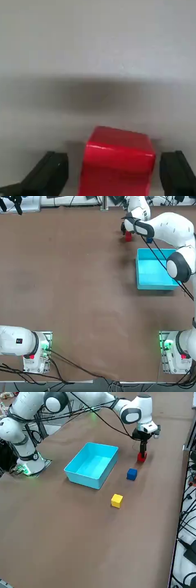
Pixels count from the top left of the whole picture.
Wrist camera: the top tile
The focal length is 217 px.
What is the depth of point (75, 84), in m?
0.189
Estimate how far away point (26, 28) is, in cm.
18.5
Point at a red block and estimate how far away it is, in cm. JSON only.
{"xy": [117, 173], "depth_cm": 14.7}
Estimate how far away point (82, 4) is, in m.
0.186
